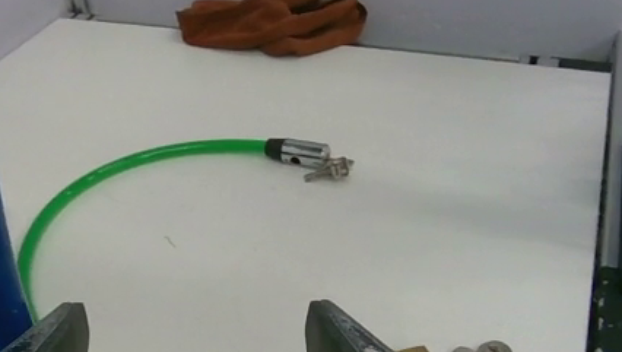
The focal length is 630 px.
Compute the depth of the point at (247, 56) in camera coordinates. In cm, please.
76.3 cm
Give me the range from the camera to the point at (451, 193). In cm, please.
55.3 cm
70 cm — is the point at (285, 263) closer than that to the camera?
Yes
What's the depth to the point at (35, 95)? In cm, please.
71.4 cm
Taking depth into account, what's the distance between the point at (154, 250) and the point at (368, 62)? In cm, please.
35.7 cm
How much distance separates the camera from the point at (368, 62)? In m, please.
0.740 m
